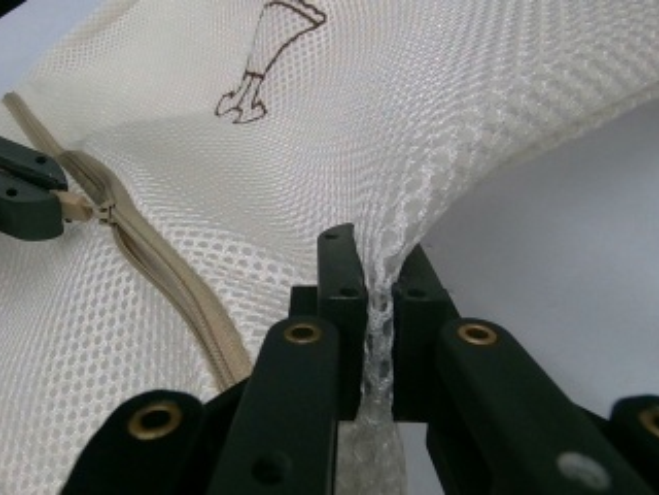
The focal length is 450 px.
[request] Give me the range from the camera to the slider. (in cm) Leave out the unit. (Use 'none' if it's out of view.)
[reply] 15
